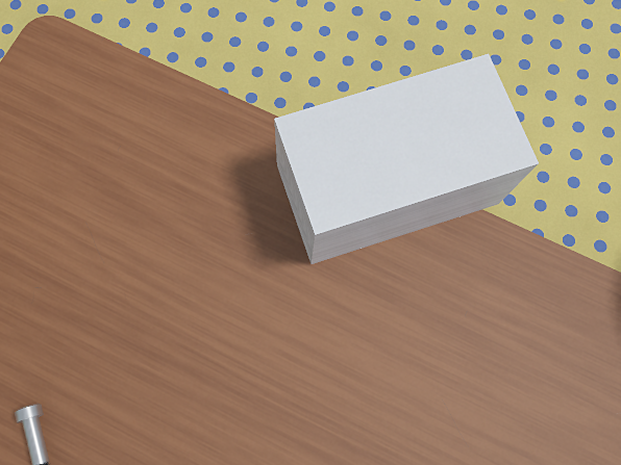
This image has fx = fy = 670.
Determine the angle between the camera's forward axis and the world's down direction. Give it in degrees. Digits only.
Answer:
15
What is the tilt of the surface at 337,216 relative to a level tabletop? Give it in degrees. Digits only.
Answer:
0
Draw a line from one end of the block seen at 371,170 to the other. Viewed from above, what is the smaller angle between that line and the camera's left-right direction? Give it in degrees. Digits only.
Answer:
19
